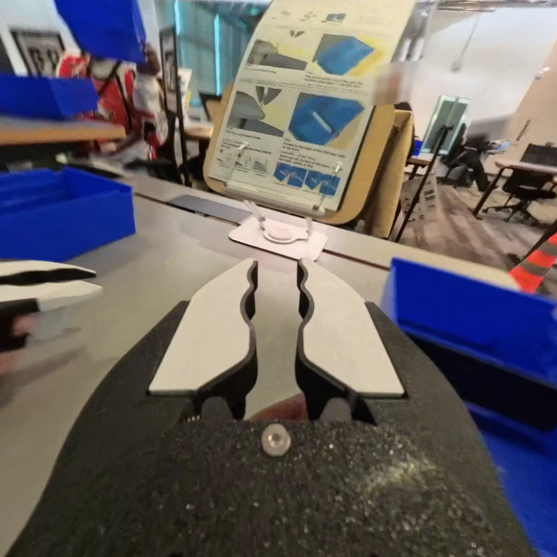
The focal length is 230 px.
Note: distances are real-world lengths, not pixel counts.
> Now find how far the spot at pixel [371, 194] is from the spot at pixel [226, 384]. Tell me briefly.
About 1751mm.
> Let me know the depth of the spot at pixel [76, 390]. Tell me briefly.
I'd say 251mm.
> the depth at the spot at pixel [371, 194]? Tell me briefly.
Depth: 1581mm.
> What distance is the spot at pixel [226, 384] from the camera at? Tell me briefly.
Looks like 66mm.
